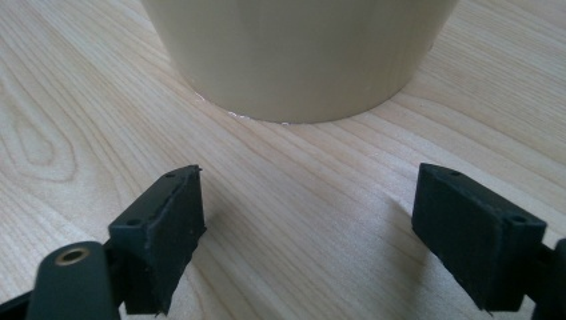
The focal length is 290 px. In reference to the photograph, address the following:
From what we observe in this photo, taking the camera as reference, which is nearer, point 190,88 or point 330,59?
point 330,59

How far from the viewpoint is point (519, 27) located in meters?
0.157

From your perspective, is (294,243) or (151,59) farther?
(151,59)

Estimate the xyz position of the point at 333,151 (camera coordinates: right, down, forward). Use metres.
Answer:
(0.021, -0.003, 0.119)

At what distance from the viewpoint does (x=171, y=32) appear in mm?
104

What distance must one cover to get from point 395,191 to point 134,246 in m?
0.089

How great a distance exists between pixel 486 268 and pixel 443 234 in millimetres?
14

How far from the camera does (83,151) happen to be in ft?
0.390

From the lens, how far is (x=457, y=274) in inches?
2.81

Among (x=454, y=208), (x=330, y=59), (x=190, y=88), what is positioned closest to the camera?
(x=454, y=208)

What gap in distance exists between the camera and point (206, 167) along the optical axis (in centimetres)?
11.5

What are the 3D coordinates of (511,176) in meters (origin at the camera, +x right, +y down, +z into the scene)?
(0.090, 0.007, 0.112)

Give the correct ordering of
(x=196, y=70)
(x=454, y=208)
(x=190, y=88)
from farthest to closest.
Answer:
(x=190, y=88)
(x=196, y=70)
(x=454, y=208)

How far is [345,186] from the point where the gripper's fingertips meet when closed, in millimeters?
16

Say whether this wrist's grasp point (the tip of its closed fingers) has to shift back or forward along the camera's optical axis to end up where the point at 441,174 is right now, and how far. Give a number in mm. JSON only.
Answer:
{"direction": "back", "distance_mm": 33}

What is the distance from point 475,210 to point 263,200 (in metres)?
0.067

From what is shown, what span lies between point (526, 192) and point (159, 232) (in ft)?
0.419

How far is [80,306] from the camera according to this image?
0.143ft

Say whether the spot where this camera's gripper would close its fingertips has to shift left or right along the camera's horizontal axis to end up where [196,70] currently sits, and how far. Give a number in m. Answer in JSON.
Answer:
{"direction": "left", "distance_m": 0.043}

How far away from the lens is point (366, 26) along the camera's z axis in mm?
84

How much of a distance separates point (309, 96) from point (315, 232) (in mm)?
50

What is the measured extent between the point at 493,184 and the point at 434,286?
0.048m

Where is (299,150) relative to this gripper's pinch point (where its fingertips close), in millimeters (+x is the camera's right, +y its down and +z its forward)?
(-2, -11, 7)

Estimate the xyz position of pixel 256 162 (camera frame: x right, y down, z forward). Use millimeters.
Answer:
(-10, 1, 116)

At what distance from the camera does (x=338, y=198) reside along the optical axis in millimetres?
109

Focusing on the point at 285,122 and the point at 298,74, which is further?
the point at 285,122

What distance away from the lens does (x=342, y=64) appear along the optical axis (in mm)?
97
